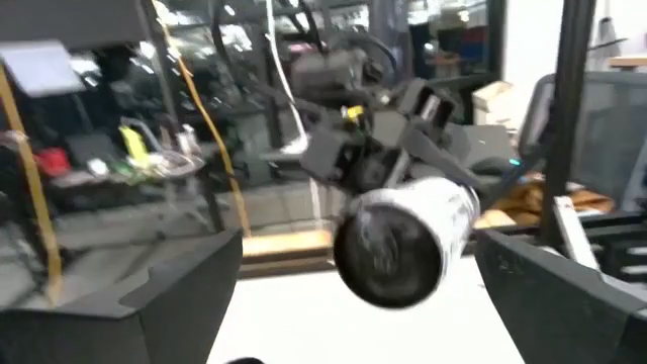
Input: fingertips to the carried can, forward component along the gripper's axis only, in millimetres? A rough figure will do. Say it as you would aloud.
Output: forty-one millimetres
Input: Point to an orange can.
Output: not in view
